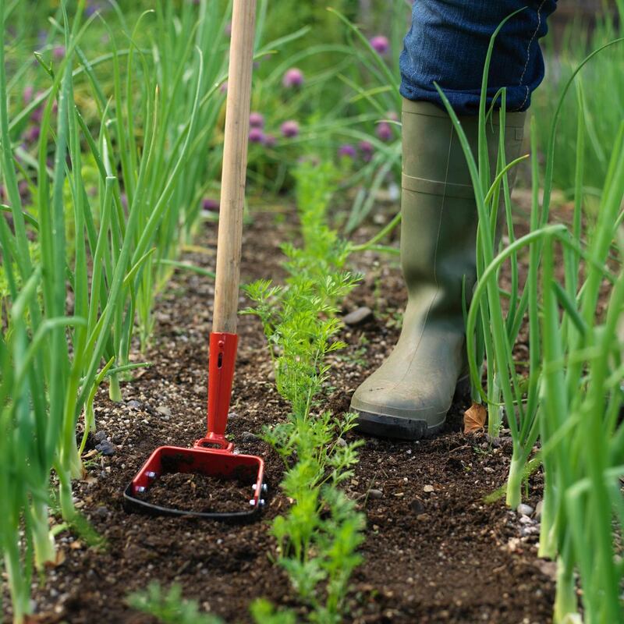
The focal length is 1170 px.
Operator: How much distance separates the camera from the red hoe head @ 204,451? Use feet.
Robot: 3.8 feet
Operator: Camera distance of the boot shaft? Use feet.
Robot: 4.4 feet
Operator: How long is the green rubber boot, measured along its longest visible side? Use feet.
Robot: 1.2 feet
